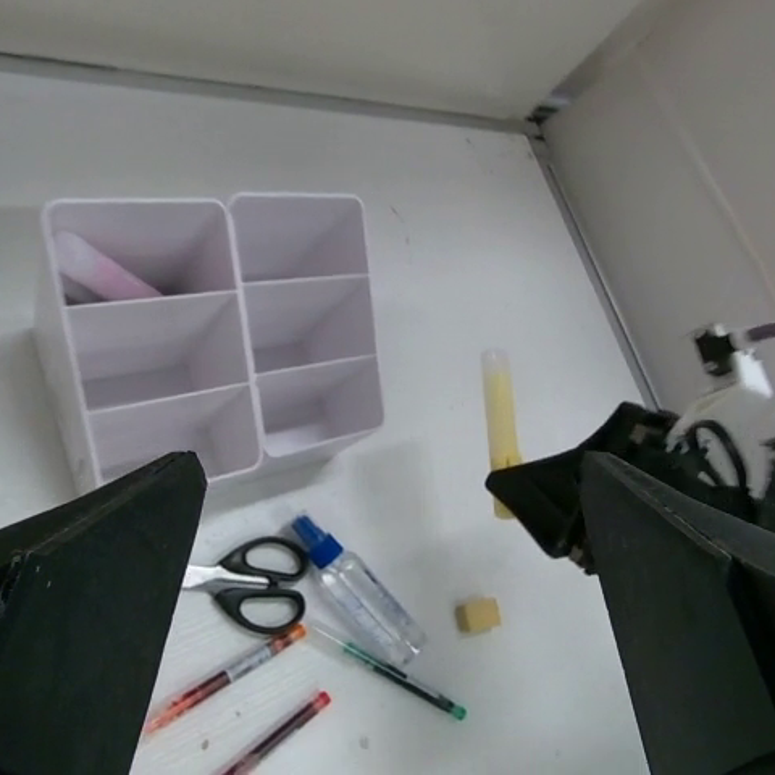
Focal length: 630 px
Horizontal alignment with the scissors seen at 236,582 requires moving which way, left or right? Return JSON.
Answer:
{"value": "left"}
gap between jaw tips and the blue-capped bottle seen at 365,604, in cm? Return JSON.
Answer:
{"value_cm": 32.8}
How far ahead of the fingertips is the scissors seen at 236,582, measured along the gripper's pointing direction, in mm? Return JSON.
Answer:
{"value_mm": 87}
